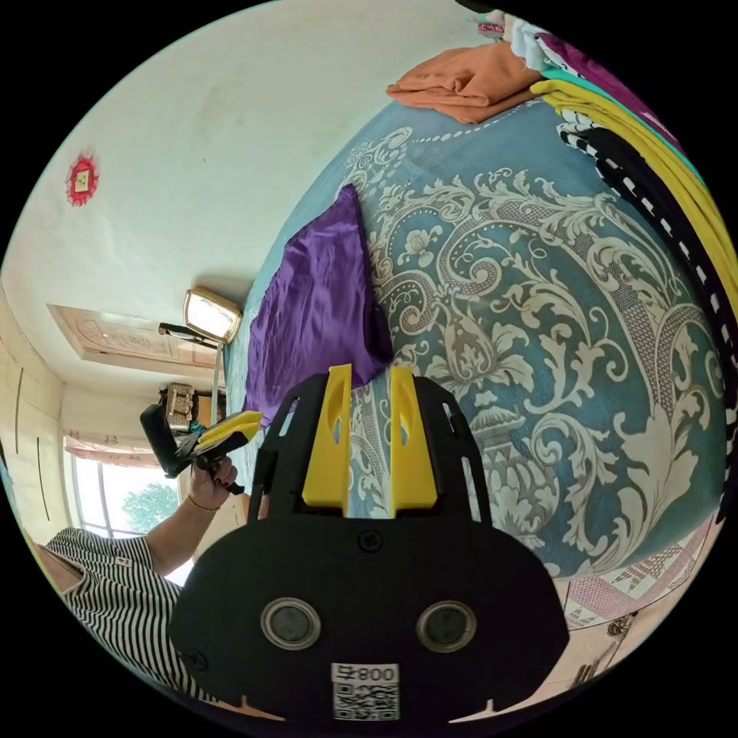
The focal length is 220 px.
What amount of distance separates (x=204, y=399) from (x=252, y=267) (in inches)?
94.61

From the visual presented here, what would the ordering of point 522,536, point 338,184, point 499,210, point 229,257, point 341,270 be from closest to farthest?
point 522,536
point 499,210
point 341,270
point 338,184
point 229,257

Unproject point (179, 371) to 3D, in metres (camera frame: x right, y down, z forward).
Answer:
(-2.277, -0.039, 1.939)

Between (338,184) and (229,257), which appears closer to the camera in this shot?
(338,184)

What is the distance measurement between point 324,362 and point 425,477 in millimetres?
289

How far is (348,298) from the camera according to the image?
0.965 feet

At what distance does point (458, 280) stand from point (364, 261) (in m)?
0.154

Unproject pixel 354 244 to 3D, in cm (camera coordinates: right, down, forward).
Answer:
(-3.0, -21.1, 31.4)

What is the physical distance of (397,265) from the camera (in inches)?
9.87

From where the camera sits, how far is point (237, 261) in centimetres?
89.5

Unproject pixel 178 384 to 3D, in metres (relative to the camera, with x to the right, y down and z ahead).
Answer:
(-2.463, 0.124, 2.082)

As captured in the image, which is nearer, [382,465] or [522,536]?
[522,536]

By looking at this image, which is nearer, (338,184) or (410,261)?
(410,261)

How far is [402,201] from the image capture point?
0.840 feet

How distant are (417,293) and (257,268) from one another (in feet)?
3.631

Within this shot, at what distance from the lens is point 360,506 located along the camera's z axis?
235mm

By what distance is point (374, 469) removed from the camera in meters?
0.230

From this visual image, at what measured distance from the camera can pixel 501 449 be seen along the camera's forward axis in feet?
0.453

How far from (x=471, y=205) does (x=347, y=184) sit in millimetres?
414

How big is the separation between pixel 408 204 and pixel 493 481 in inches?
13.21

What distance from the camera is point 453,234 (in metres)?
0.193

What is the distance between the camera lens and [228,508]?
2624 millimetres

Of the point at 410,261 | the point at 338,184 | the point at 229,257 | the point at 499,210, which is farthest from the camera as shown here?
the point at 229,257
